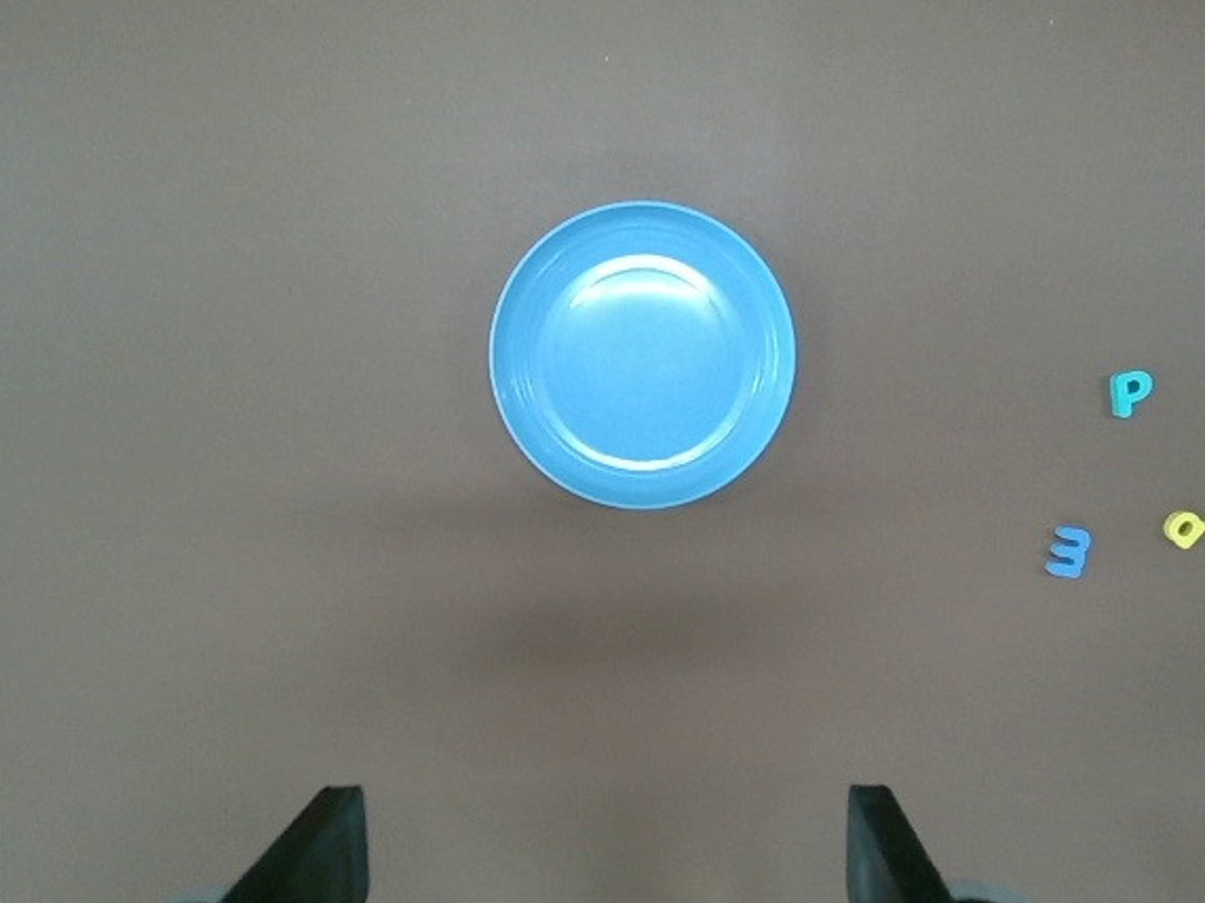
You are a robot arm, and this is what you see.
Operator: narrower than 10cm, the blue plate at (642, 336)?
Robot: No
